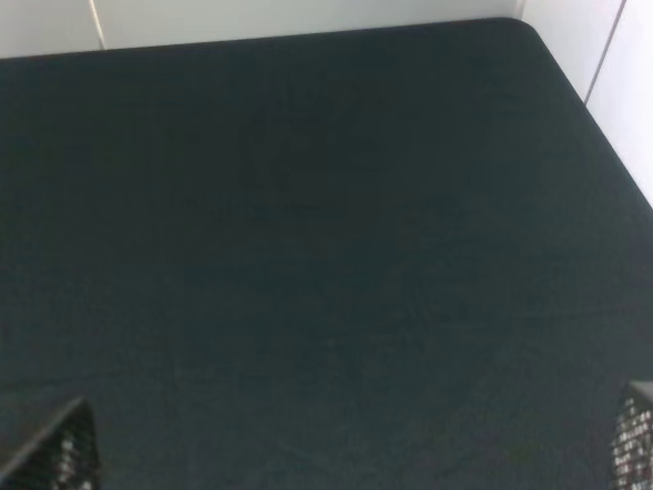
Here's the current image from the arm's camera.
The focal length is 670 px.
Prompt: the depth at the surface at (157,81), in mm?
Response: Approximately 633 mm.

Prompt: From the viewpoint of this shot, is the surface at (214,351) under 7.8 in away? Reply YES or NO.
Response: NO

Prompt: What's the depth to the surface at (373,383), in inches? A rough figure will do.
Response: The depth is 17 in.

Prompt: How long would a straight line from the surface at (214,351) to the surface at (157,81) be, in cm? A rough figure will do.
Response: About 31 cm apart.

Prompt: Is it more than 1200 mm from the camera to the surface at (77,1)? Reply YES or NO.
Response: NO

